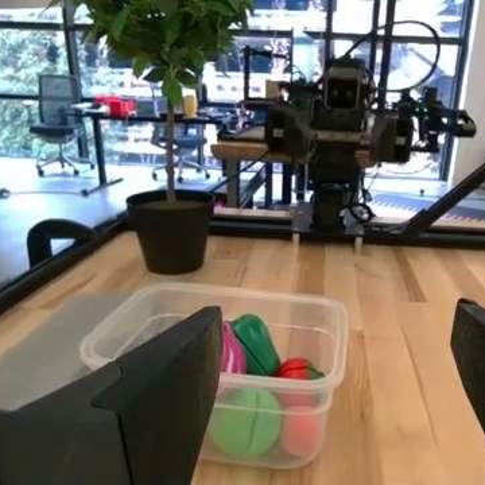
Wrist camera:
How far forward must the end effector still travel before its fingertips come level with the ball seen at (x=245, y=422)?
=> approximately 125 mm
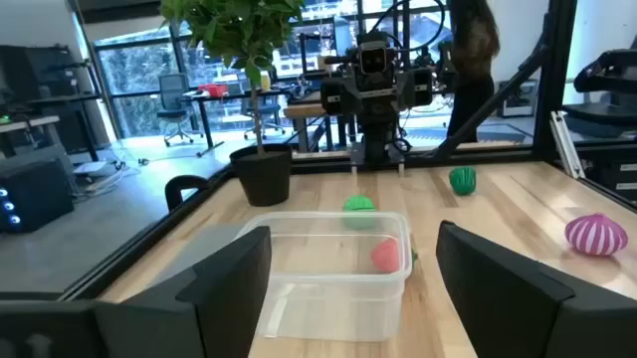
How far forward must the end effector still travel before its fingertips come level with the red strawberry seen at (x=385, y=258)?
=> approximately 214 mm
